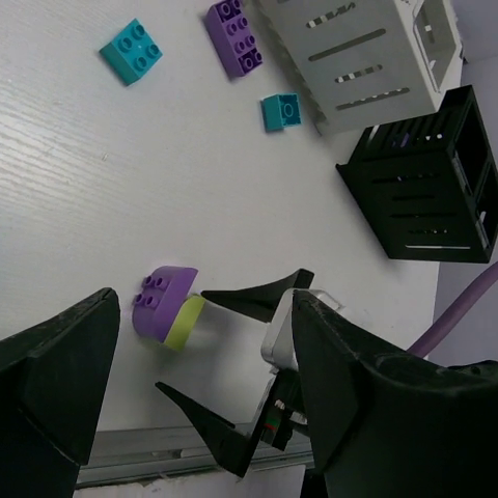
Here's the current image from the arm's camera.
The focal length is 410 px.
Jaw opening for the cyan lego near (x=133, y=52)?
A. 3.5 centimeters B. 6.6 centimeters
A. 3.5 centimeters
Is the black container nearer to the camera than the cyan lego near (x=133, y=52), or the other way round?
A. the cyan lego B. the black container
A. the cyan lego
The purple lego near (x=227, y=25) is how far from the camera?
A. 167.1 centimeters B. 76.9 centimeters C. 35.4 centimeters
C. 35.4 centimeters
